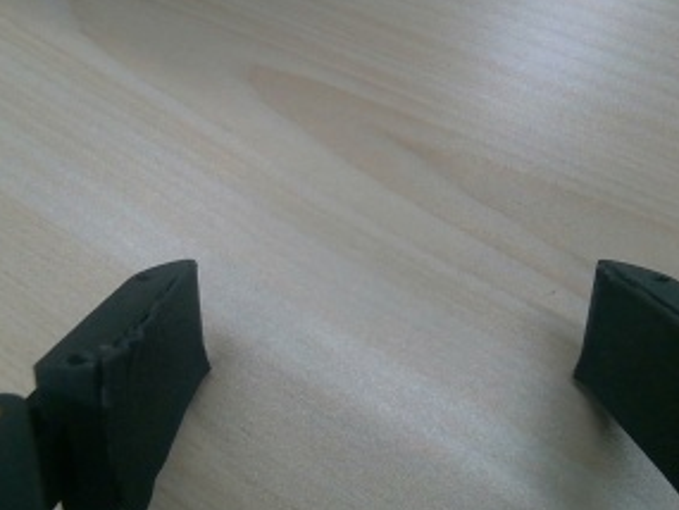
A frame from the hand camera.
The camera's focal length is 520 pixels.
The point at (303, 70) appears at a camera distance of 14.6 centimeters.
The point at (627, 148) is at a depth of 13.0 centimeters.
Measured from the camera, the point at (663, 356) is 7.0 centimeters away.
